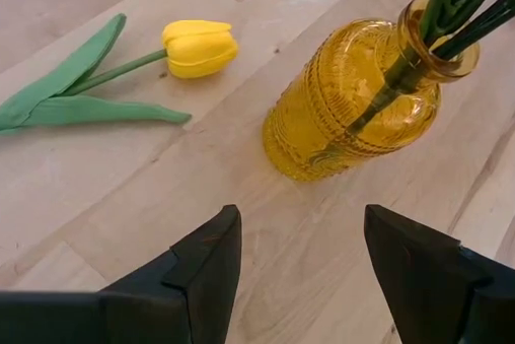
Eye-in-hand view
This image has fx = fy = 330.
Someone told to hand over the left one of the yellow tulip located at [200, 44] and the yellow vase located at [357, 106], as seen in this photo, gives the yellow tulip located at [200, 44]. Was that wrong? no
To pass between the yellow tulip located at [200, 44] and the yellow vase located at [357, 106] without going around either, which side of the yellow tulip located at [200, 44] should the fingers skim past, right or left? right
